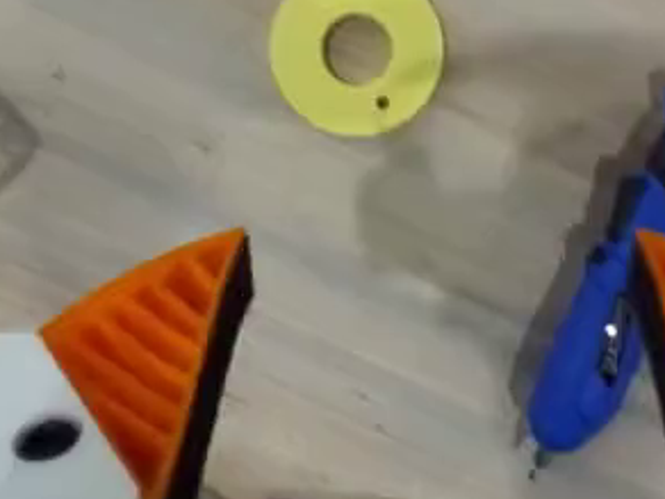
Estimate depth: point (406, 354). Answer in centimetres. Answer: 47.1
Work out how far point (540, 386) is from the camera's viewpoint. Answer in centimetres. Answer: 43.2
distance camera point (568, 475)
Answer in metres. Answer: 0.477
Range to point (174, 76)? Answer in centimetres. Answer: 45.1
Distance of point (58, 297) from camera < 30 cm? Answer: no
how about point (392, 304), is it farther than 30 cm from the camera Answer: yes
